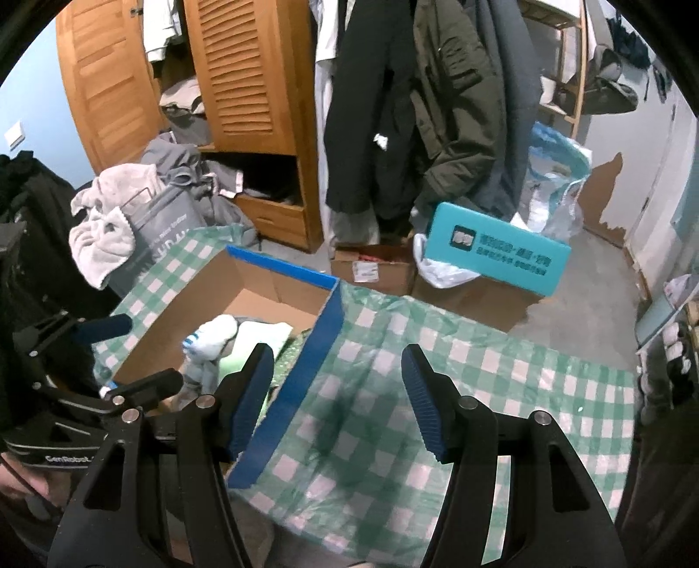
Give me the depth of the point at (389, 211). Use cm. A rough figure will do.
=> Roughly 66 centimetres.
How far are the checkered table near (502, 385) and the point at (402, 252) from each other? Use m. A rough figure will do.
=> 0.56 metres or so.
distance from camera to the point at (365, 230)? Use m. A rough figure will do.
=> Its depth is about 0.94 metres.
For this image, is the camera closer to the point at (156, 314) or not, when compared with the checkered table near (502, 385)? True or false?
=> false
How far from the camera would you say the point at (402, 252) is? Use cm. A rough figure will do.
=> About 85 centimetres.
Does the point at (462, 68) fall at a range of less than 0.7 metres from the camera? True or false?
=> true
